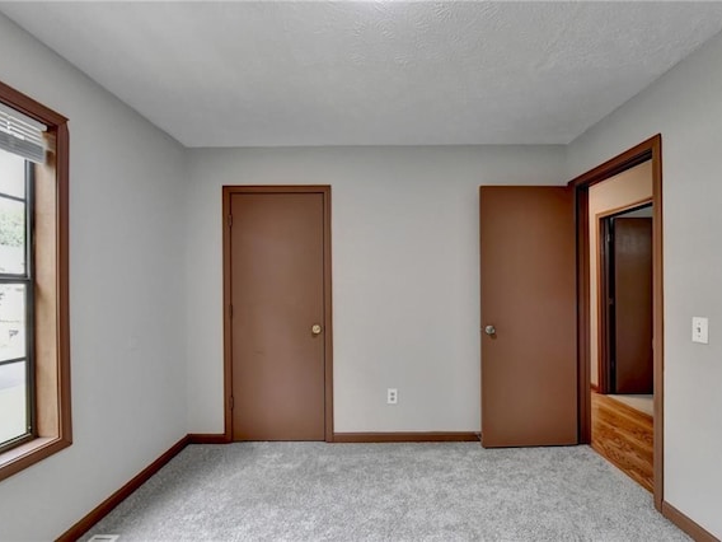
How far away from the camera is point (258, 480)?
2.51 metres

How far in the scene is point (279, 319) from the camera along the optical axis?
315 centimetres

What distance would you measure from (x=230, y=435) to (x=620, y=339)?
417cm

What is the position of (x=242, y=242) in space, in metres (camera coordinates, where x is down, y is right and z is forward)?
(-0.24, -0.99, 3.16)

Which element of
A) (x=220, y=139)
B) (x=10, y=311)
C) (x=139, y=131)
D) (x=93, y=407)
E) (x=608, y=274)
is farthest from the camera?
(x=608, y=274)

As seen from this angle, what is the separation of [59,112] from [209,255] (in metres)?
1.46

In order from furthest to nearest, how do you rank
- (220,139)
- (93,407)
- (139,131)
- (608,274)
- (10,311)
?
(608,274) → (220,139) → (139,131) → (93,407) → (10,311)

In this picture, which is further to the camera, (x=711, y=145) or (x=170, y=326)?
(x=170, y=326)

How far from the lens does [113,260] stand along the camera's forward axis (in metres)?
2.24

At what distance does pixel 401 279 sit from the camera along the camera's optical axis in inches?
124

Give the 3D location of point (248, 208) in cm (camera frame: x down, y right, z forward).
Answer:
(-52, -94, 316)

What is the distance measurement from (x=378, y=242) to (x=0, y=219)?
7.50 feet

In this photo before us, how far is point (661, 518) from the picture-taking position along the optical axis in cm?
211

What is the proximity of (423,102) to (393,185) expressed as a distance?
2.85 feet

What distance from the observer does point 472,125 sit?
2.74m

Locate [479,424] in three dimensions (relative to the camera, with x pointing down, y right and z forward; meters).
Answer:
(1.24, 0.96, 3.13)

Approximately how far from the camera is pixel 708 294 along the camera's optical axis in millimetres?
1846

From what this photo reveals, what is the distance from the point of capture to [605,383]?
4301 mm

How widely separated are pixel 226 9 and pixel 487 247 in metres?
2.30

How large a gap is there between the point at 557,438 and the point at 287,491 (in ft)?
6.78

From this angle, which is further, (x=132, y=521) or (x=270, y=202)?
(x=270, y=202)

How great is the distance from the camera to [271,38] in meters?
1.72

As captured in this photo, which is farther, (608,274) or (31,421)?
(608,274)
